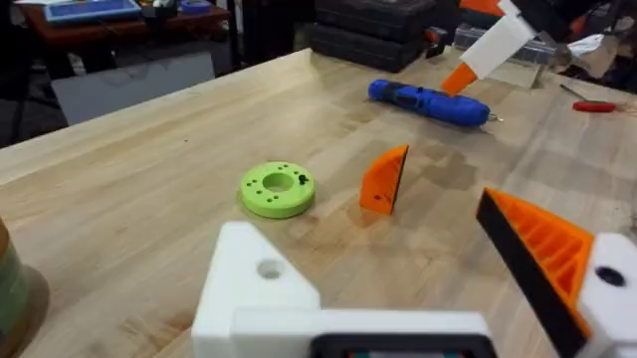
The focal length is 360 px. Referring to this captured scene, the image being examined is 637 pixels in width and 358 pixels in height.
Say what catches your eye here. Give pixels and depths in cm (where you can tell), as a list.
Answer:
- flat green ring [277,189]
- bare white empty holder [260,299]
- blue screwdriver [428,99]: 60.7 cm

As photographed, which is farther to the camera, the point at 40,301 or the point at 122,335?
the point at 40,301

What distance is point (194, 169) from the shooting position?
1.573ft

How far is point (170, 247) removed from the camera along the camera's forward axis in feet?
1.222

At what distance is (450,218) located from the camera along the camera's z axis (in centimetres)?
42.7

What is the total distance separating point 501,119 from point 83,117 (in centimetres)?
147.6

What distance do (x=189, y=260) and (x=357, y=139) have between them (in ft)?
1.018

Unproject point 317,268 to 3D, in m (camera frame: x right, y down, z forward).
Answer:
(0.001, 0.085, 0.360)

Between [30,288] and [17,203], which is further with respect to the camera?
[17,203]

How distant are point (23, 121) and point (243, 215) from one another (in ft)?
7.604

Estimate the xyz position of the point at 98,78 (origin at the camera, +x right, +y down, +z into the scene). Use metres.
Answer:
(-0.831, -0.400, 1.382)

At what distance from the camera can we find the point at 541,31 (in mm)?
349

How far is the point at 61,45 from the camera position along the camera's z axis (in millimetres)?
1208

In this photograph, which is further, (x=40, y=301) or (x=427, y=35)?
(x=427, y=35)

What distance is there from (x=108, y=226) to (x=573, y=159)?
0.636 metres

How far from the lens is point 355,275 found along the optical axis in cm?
35.5

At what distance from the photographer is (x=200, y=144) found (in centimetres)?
52.8

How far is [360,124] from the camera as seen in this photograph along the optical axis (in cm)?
59.8
